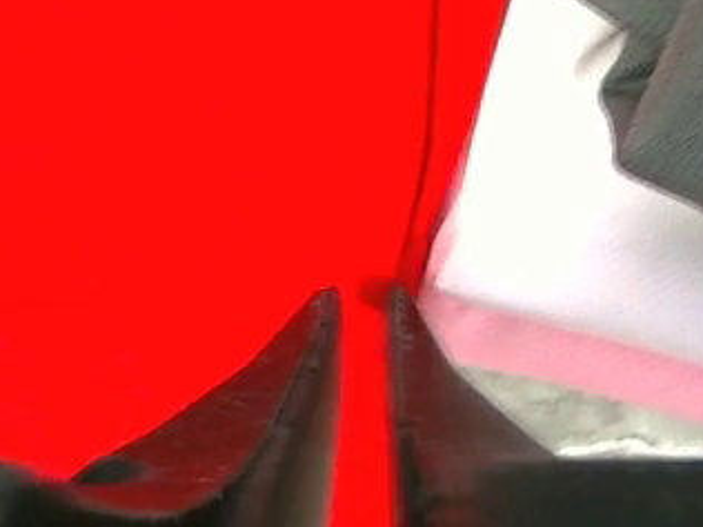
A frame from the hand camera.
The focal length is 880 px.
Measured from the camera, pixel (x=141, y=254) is 0.191 m away.
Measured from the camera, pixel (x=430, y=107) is 0.167 m away.
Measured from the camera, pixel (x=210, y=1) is 0.172 m away.
